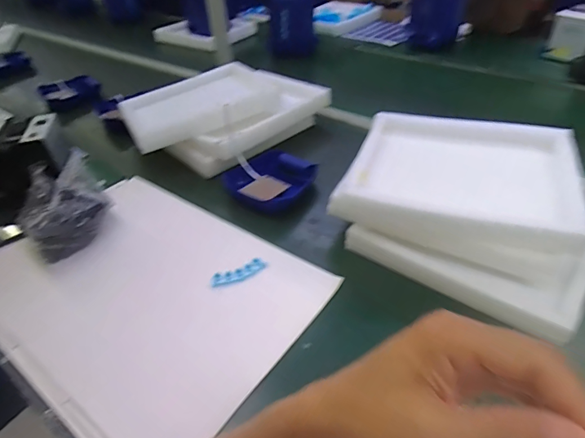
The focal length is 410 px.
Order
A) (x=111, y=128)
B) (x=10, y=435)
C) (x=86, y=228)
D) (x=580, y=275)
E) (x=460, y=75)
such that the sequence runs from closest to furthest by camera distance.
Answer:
(x=580, y=275), (x=86, y=228), (x=10, y=435), (x=111, y=128), (x=460, y=75)

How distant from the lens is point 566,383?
0.616 feet

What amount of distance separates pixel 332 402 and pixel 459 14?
59.87 inches

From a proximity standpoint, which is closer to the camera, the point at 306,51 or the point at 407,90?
the point at 407,90

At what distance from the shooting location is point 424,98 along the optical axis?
4.607ft

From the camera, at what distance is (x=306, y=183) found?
3.156 feet

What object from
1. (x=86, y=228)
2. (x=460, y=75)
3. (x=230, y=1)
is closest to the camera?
(x=86, y=228)

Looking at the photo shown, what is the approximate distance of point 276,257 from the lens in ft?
2.910

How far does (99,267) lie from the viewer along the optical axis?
0.810 m

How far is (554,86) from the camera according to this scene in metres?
1.282

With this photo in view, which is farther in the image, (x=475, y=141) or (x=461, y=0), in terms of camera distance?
(x=461, y=0)

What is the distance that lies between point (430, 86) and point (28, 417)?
1470 mm

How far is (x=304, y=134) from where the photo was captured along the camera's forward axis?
3.481 feet

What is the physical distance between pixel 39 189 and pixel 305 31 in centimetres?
118.8

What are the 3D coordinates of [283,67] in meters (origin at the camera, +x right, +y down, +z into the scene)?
(-0.039, -0.636, 1.700)

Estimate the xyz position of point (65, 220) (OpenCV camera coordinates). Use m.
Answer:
(-0.398, 0.003, 0.711)

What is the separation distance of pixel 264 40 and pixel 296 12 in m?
0.242

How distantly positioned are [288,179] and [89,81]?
92.9 centimetres

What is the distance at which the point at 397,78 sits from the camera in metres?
1.386

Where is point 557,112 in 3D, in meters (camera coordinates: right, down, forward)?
(0.841, -0.339, 1.291)

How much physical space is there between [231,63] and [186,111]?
191 mm

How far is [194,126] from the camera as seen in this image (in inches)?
37.18

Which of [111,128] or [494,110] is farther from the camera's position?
[494,110]
